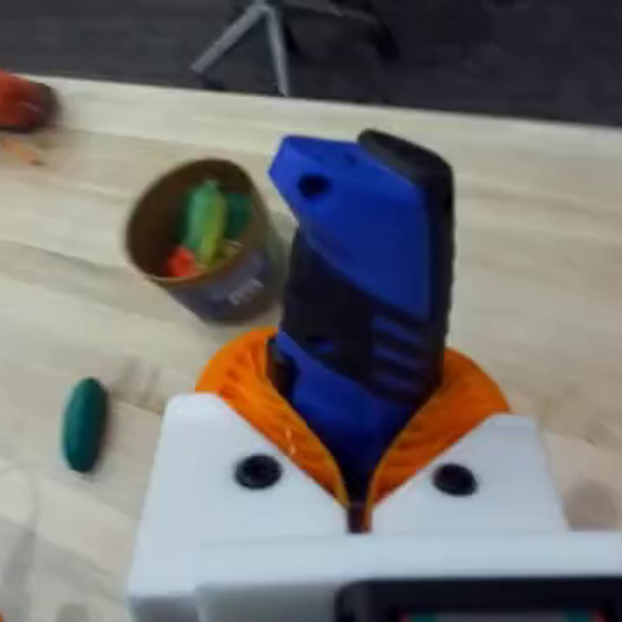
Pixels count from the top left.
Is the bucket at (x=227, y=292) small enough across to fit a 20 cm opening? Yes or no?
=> yes
